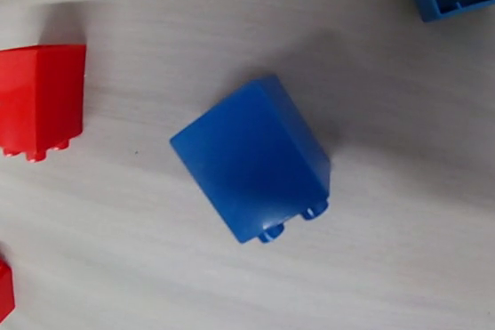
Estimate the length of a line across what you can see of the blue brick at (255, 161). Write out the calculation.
Real size ≈ 3.7 cm
Opposite edges: (218, 102), (292, 217)
Size in pixels = √((292 − 218)² + (217 − 102)²) = 137 px
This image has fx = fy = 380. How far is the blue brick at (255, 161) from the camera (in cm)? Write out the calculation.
Distance from the camera = focal length × real size / size in pixels = 380 × 3.7 / 137 = 10.3 cm
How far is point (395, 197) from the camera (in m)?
0.134
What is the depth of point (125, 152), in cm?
13.8
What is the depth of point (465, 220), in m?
0.134
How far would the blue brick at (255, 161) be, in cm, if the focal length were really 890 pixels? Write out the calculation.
Distance from the camera = focal length × real size / size in pixels = 890 × 3.7 / 137 = 24.0 cm
